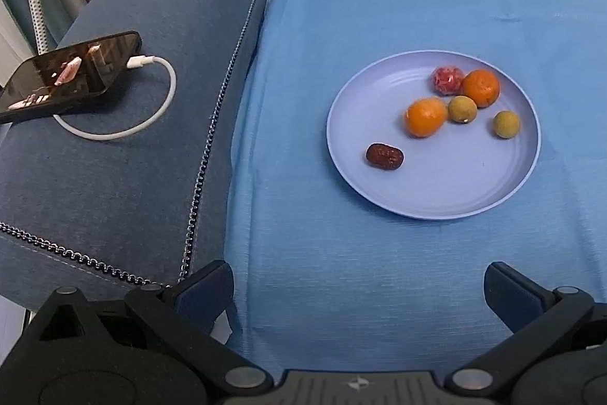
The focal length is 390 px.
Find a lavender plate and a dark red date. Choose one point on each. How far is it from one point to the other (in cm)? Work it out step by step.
Lavender plate: at (456, 193), depth ≈ 32.9 cm
Dark red date: at (385, 157), depth ≈ 34.0 cm
Gap in the image plane ≈ 7.0 cm
Depth gap = 34.0 - 32.9 = 1.1 cm
Distance = √(gap in the image plane² + depth gap²) = √(7.0² + 1.1²) = 7.1 cm
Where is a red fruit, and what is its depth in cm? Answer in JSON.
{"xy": [447, 80], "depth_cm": 37.3}
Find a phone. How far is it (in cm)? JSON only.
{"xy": [67, 77], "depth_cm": 23.9}
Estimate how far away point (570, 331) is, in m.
0.073
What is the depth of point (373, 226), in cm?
32.5
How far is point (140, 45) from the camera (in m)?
0.266
